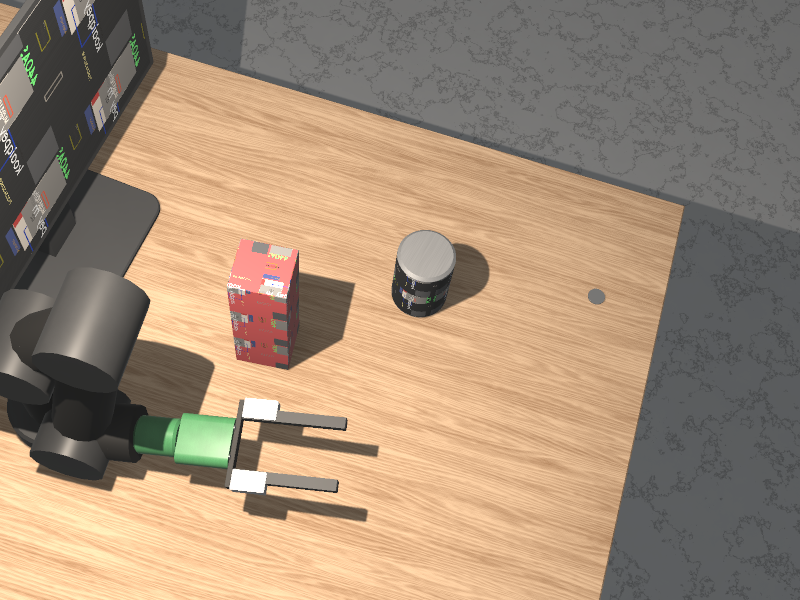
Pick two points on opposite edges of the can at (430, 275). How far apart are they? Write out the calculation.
Real size ≈ 7.0 cm
Opposite edges: (395, 266), (450, 280)
Size in the image = √((450 - 395)² + (280 - 266)²) = 57 px
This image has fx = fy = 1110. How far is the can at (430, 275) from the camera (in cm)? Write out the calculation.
Depth = focal length · real size / size in the image = 1110 · 7.0 / 57 = 136.3 cm
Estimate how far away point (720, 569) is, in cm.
226.6
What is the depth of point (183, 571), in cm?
129.3
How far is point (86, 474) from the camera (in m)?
1.29
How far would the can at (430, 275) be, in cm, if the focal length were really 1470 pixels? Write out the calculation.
Depth = focal length · real size / size in the image = 1470 · 7.0 / 57 = 180.5 cm
